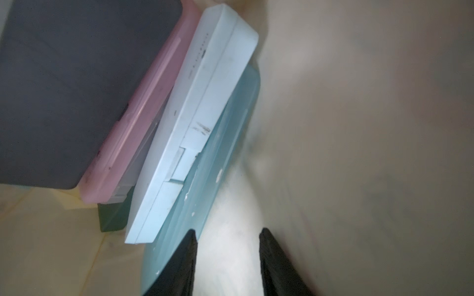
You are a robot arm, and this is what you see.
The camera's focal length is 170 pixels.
How far is the cases at (195, 115) in front of your fingers, counting only the direction they point? Give it in centimeters. Digits only. -> 5.5
Tell me if the tool tip is pointed at the cases at (195, 115) with no more than 4.1 centimetres of miss. Reply YES or NO. -> NO
